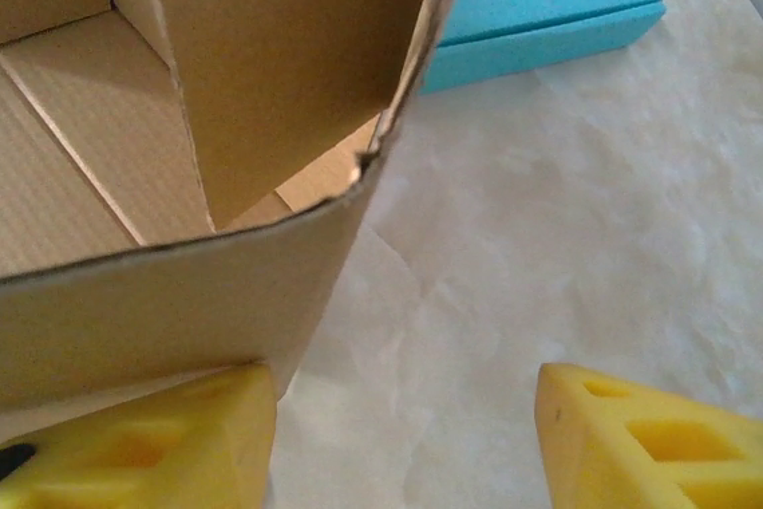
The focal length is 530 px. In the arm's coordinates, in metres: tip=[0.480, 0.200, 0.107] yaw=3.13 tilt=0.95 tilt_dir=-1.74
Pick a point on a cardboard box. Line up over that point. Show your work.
Cardboard box: pixel (117, 7)
Spot straight below the gripper: (345, 428)
Error right in the picture ≈ -0.101 m
Error up in the picture ≈ 0.153 m
Picture right, in the arm's axes = (cos(yaw), sin(yaw)) = (cos(3.13), sin(3.13)) = (-1.000, 0.012)
Picture up, in the arm's axes = (-sin(yaw), cos(yaw)) = (-0.012, -1.000)
Move = error right × picture right + error up × picture up = -0.101 × (-1.000, 0.012) + 0.153 × (-0.012, -1.000) = (0.099, -0.154) m
Goal = tip + move = (0.480, 0.200) + (0.099, -0.154) = (0.579, 0.046) m
Length of the move = √(0.099² + (-0.154)²) = 0.183 m
Lined up before the move (within 0.02 m)? 0.183 ≥ 0.02, so no
